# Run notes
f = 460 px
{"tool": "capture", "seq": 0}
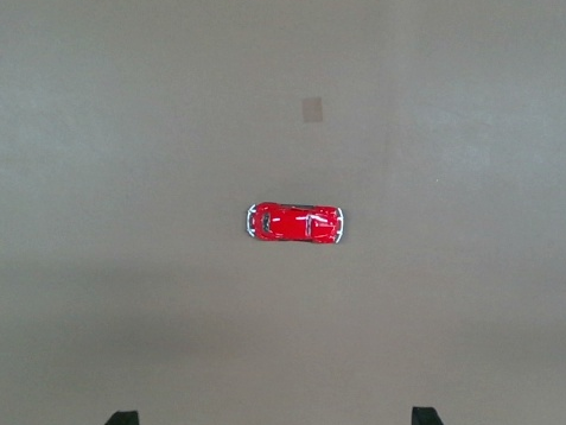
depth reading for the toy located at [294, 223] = 0.557 metres
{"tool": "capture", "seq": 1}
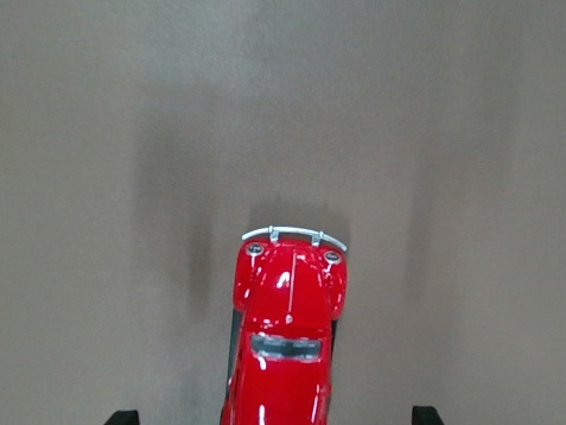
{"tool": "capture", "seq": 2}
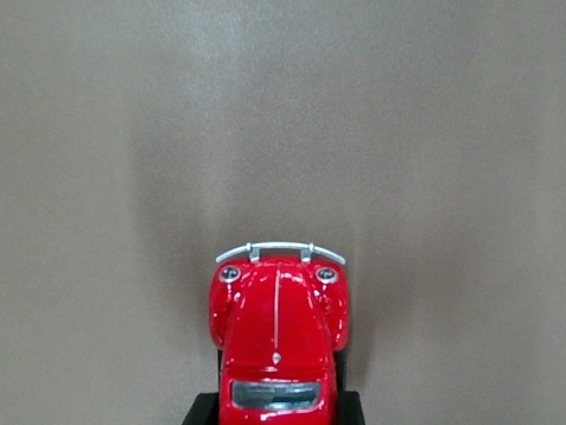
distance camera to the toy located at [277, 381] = 0.131 metres
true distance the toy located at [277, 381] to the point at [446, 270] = 0.072 metres
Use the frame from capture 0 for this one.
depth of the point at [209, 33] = 0.574 metres
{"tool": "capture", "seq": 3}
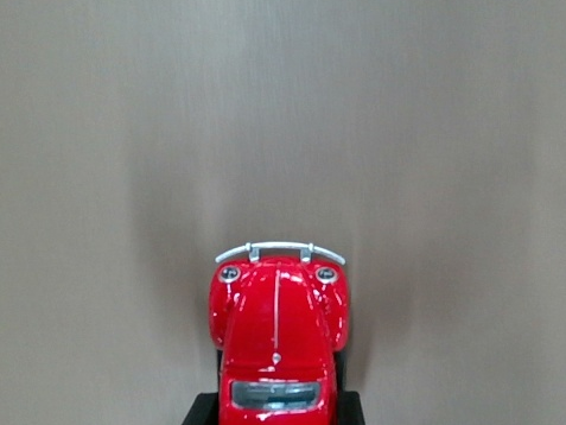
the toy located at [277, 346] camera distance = 0.135 metres
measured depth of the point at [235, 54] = 0.158 metres
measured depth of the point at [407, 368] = 0.161 metres
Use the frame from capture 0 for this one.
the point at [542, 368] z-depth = 0.577 metres
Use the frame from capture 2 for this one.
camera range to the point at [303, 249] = 0.156 metres
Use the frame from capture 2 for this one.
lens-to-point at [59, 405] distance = 0.170 metres
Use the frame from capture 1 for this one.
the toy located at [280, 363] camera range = 0.169 metres
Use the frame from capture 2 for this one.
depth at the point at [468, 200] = 0.157 metres
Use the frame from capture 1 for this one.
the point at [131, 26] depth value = 0.191 metres
